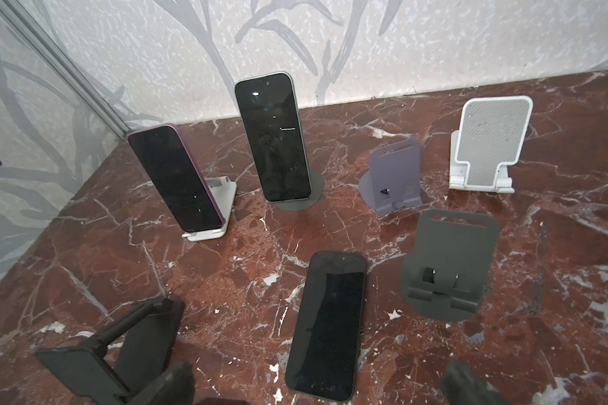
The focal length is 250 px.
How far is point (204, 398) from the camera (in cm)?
27.4
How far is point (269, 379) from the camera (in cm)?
26.9
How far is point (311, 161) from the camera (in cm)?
44.4
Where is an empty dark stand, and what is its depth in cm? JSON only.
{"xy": [447, 265], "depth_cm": 22.2}
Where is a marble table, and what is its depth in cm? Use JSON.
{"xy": [588, 233], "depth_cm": 27.1}
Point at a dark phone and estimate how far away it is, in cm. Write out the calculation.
Pixel: (273, 136)
Edge pixels: (249, 143), (301, 134)
Span in the image = √((301 - 249)² + (143 - 134)²) = 53 px
Physical span ≈ 7.0 cm
Distance = focal length · physical span / span in the image = 250 · 7.0 / 53 = 33.0 cm
